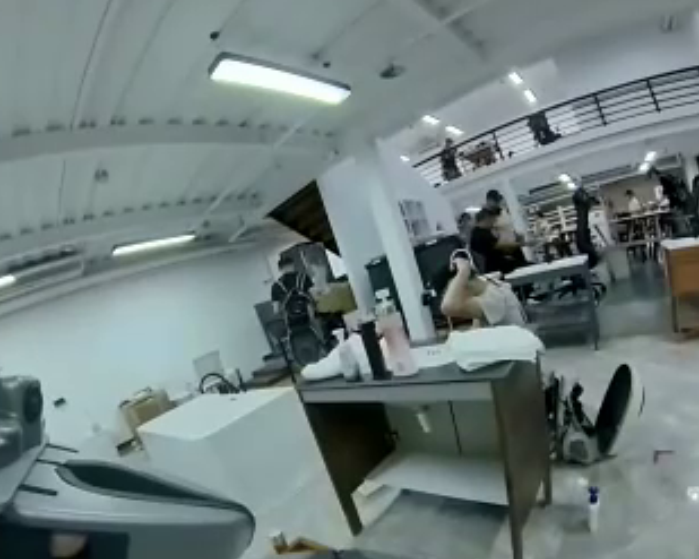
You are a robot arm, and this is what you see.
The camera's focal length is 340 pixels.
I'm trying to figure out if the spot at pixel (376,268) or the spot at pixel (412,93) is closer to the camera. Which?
The spot at pixel (412,93).
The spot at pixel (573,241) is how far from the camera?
3.50 m.
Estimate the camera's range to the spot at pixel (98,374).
3.88 m.
